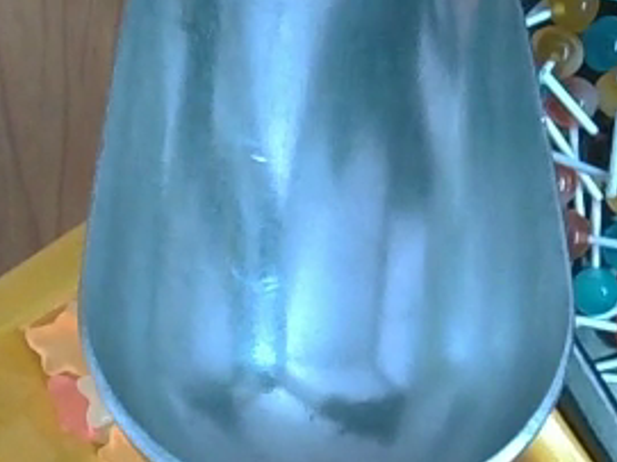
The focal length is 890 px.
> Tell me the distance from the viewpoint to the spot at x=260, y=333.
0.109 m
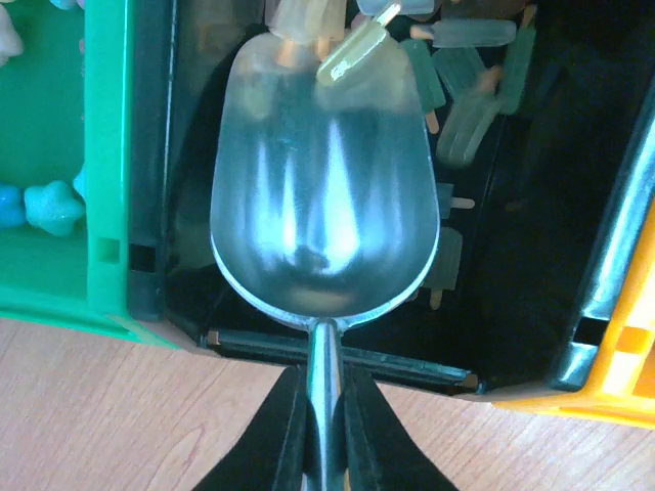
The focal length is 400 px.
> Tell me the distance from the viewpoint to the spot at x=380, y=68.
0.114 m
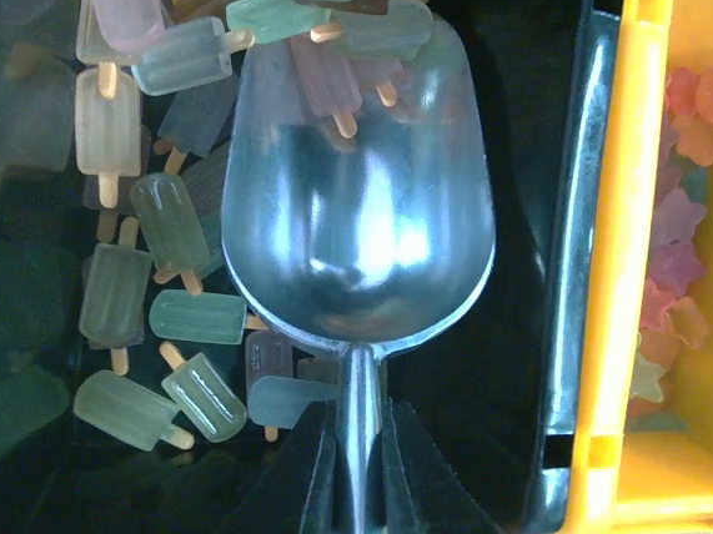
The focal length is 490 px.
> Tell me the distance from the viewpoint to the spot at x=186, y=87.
0.135 m
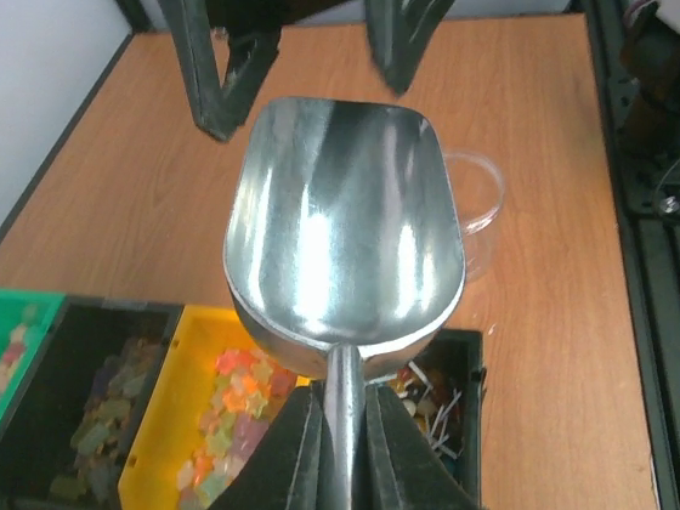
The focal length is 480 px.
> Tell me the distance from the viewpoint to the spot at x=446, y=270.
0.107 m
